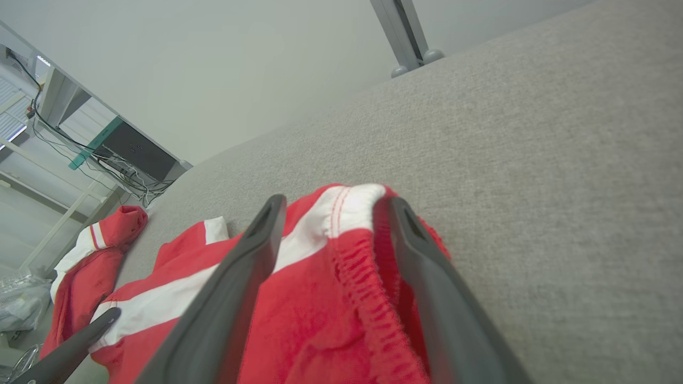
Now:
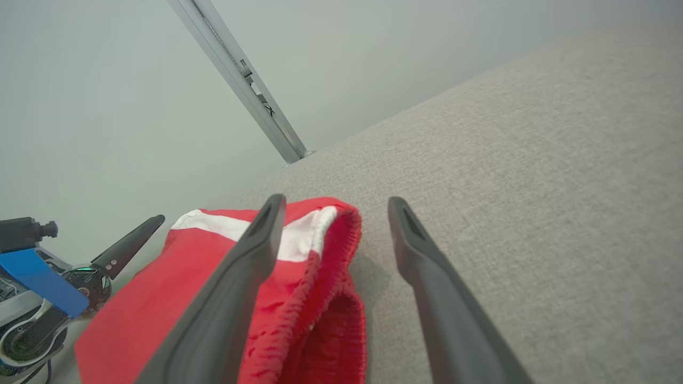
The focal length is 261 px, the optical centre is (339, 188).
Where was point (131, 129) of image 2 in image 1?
[226, 13]
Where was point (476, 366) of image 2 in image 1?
on the gripper
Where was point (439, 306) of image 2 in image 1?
on the gripper
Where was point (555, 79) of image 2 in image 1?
out of view
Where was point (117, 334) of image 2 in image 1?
hidden
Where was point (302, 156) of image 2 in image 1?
[420, 57]
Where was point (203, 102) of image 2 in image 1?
out of view
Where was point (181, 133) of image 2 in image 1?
[280, 18]
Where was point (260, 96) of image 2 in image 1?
out of view
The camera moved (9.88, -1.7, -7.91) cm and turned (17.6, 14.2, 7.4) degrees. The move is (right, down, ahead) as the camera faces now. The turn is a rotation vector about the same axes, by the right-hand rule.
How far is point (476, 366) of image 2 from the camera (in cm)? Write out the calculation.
Same point in image 1: it moves with the camera, so can't triangulate
Estimated depth ≈ 5.1 cm
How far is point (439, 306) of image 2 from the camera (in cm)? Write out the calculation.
Same point in image 1: it moves with the camera, so can't triangulate
Estimated depth ≈ 6.4 cm
